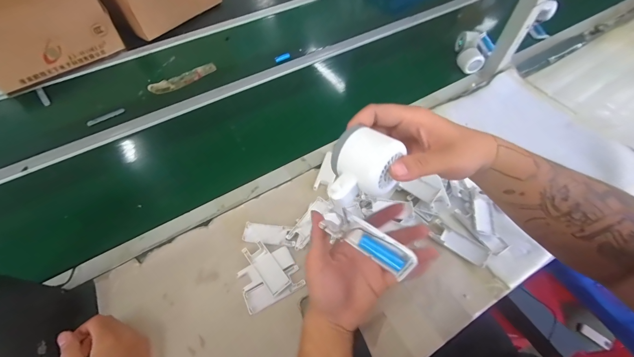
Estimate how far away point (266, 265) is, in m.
0.48
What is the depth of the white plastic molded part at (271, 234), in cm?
52.6
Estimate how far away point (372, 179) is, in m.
0.24
